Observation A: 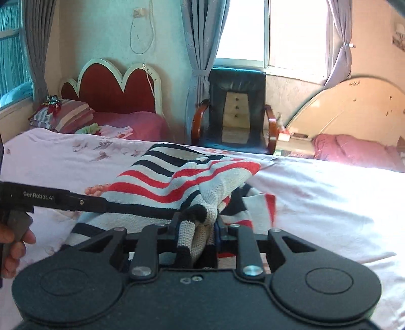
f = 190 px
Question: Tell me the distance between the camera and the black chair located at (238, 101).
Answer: approx. 4.4 feet

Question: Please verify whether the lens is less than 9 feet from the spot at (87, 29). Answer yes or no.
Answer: yes

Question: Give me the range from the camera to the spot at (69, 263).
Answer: approx. 0.2 feet

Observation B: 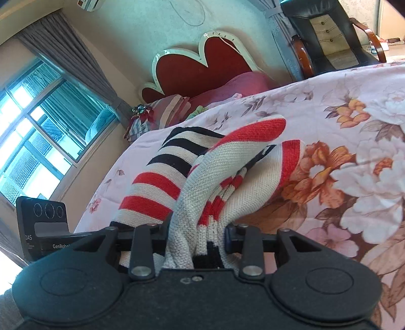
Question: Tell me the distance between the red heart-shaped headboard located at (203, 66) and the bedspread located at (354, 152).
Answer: approx. 5.4 feet

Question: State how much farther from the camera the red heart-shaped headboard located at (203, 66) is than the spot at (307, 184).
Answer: approx. 4.3 feet

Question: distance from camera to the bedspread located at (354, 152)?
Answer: approx. 0.5 feet

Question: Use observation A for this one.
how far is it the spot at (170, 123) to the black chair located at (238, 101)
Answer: approx. 2.2 feet

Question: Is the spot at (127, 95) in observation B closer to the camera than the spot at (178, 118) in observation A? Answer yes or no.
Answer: no

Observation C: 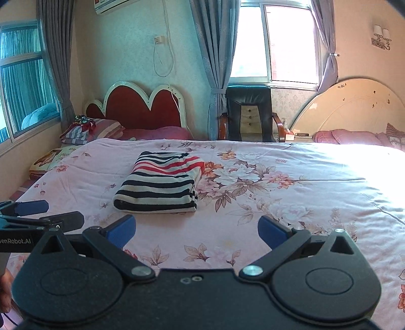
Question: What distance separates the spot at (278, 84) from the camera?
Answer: approx. 5.3 feet

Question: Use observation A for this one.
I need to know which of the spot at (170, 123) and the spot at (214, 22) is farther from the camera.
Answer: the spot at (170, 123)

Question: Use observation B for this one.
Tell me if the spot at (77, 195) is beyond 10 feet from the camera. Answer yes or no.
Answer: no

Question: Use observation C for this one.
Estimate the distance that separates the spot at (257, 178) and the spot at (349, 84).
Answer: approx. 5.9 feet

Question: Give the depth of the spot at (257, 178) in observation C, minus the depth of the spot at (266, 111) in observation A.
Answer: -2.4 feet

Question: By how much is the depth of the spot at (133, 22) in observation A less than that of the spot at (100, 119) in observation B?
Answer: 3.0 feet

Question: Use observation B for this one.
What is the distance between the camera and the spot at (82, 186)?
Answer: approx. 5.3 feet

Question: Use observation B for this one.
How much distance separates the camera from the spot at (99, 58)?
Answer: approx. 6.0 feet

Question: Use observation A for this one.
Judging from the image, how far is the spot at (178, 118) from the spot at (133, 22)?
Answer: approx. 3.4 feet

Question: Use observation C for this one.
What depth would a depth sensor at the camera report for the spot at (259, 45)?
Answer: approx. 4.8 feet

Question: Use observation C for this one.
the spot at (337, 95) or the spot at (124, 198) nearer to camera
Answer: the spot at (124, 198)

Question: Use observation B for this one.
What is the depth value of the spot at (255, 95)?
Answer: approx. 1.2 feet

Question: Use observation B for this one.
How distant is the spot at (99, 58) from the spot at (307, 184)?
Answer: approx. 8.5 feet

